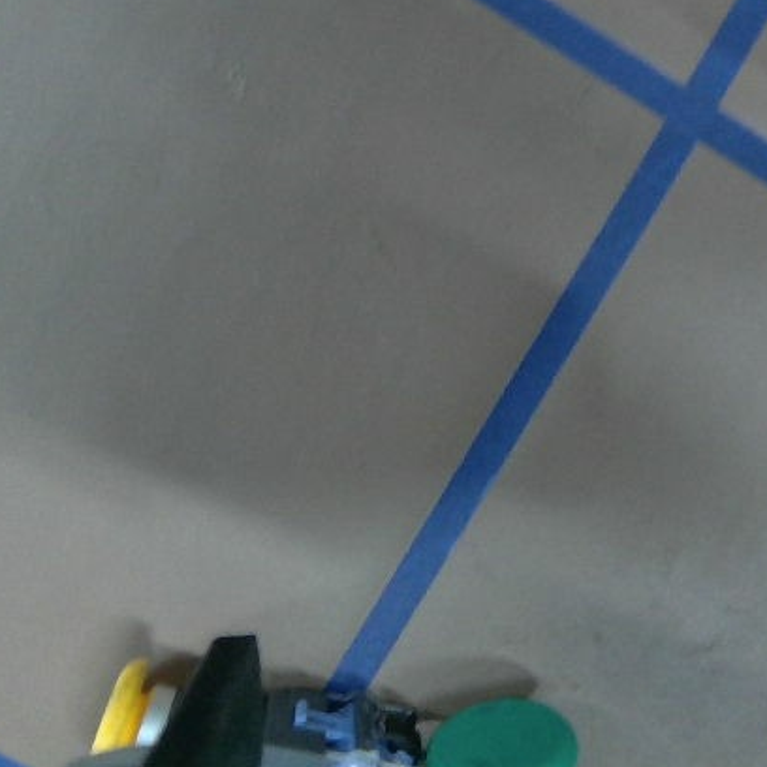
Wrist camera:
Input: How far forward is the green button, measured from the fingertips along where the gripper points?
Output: 1.9 inches.
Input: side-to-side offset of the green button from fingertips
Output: Left by 0.1 inches.
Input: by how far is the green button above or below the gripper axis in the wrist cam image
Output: Down by 1.9 inches.
